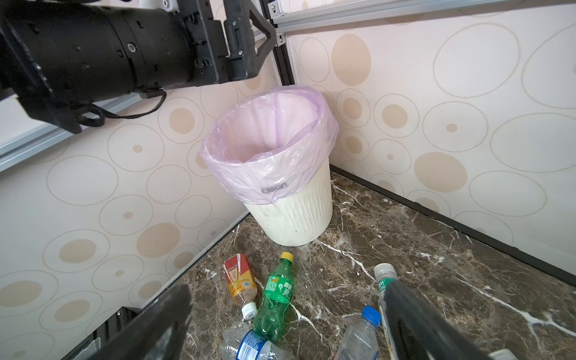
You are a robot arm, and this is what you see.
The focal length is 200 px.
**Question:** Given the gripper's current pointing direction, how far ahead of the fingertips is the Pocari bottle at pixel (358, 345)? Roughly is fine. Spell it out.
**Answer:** twelve centimetres

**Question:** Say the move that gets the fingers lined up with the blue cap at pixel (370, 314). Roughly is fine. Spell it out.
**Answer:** fifteen centimetres right; twenty-nine centimetres down

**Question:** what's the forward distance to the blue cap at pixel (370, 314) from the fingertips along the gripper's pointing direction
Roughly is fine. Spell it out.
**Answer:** sixteen centimetres

